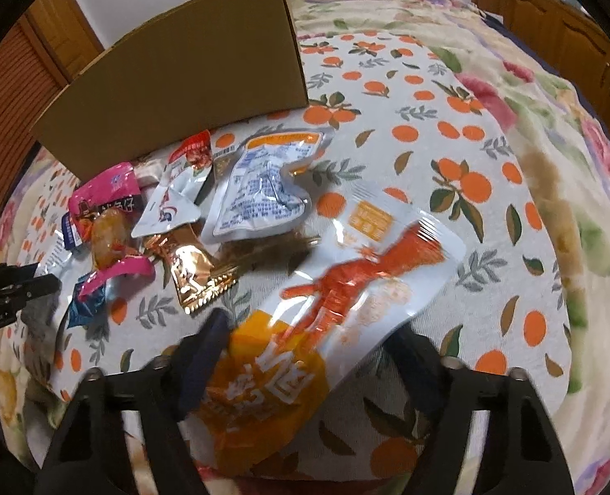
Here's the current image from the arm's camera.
the depth at point (87, 247)? -> About 18.3 centimetres.
What's the z-distance of point (491, 208) from the camera? -> About 13.3 centimetres.
Estimate the camera's range to point (212, 39). -> About 12.8 centimetres.
Range to point (343, 371)? -> About 9.9 centimetres.
When you look at this photo, can you tell me which of the two, point (288, 211) or point (340, 111), is positioned farther away from the camera that took it? -> Point (340, 111).
What's the range from the camera to point (222, 320)? -> About 11.0 centimetres.
